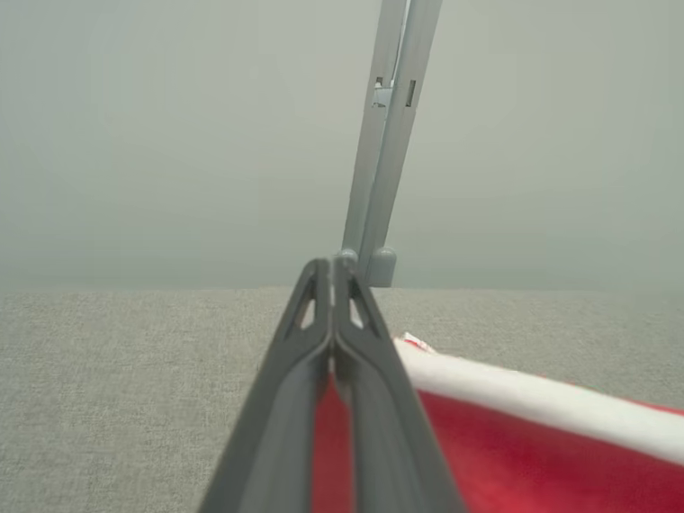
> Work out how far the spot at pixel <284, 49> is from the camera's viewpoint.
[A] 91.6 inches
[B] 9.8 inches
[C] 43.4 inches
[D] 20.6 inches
[D]
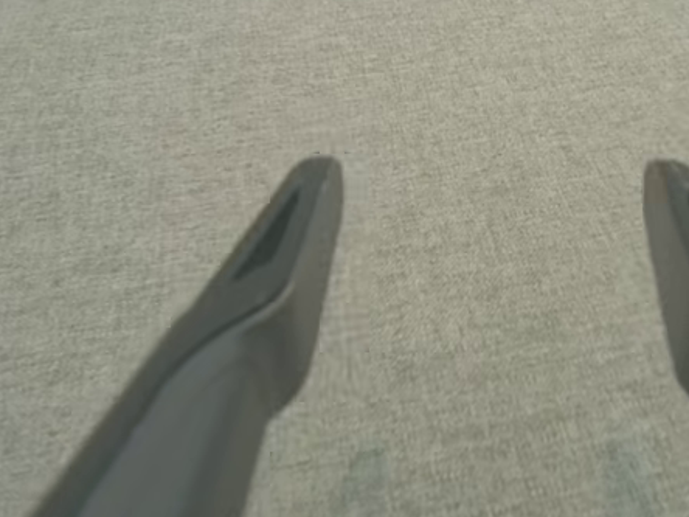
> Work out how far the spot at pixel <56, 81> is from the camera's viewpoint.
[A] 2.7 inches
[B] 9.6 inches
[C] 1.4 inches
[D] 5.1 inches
[B]
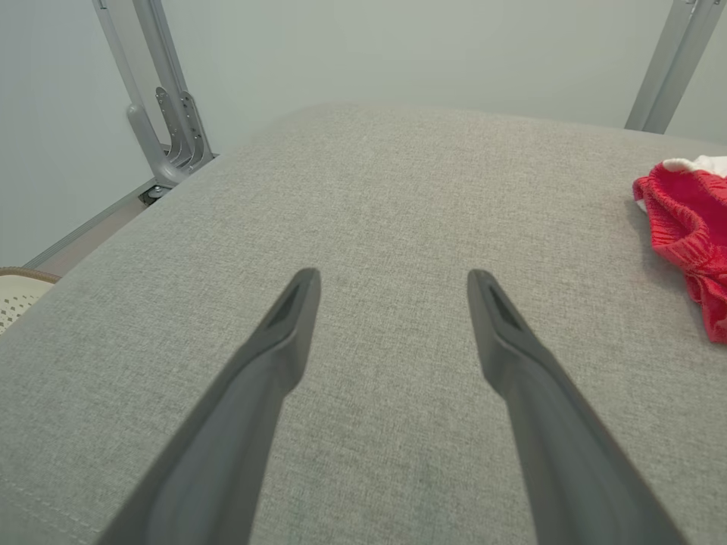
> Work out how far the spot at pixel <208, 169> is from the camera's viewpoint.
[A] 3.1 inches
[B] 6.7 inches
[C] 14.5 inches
[C]
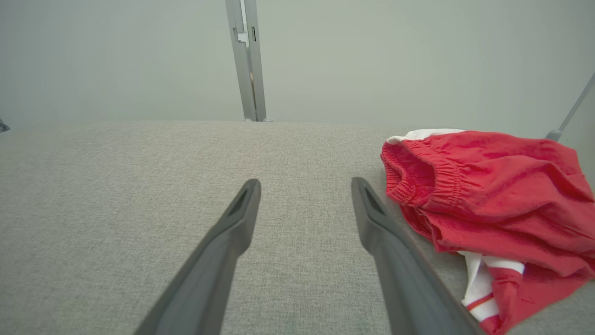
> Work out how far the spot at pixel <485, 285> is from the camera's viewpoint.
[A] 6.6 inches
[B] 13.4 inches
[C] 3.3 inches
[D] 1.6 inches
[A]
